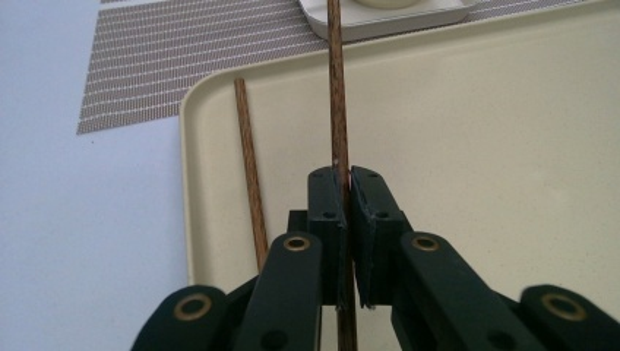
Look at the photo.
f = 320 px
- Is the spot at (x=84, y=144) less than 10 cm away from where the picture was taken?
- No
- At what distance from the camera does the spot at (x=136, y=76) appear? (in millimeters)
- 232 mm
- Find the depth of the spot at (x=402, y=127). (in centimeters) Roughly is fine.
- 20 cm
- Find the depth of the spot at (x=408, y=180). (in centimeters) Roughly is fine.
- 18 cm
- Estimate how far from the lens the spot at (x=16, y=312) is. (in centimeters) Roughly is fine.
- 15 cm
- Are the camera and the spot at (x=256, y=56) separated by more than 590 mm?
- No
